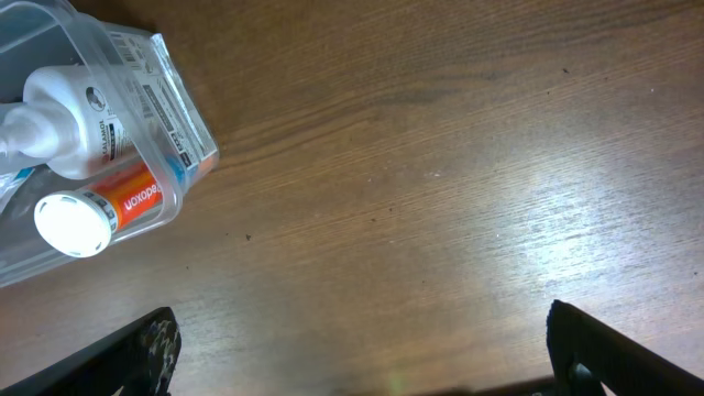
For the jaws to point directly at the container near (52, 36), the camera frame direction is up.
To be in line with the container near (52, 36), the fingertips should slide 6.7 inches left.
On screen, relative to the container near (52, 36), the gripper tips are lower.
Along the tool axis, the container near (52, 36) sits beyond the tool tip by 5.8 inches.
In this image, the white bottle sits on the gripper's left.
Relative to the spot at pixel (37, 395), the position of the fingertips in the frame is higher.
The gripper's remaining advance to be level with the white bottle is 4.4 inches.
